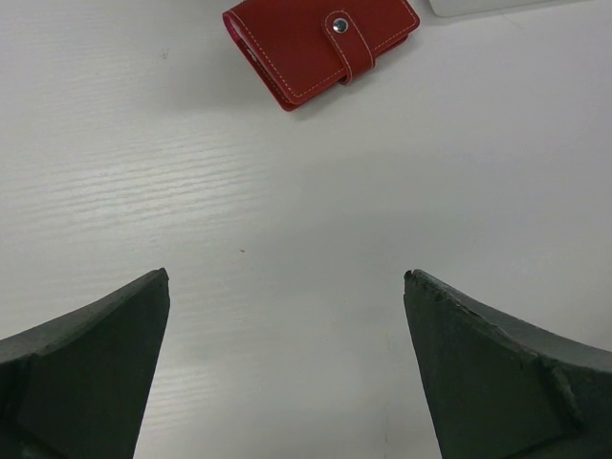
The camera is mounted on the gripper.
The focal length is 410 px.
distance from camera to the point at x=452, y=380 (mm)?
107 millimetres.
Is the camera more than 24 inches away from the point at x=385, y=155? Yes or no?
No.
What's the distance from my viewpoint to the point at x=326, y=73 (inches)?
9.9 inches.
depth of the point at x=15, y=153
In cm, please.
23.7 centimetres.
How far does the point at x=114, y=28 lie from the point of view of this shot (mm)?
258 millimetres.
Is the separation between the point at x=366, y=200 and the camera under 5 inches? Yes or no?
No.
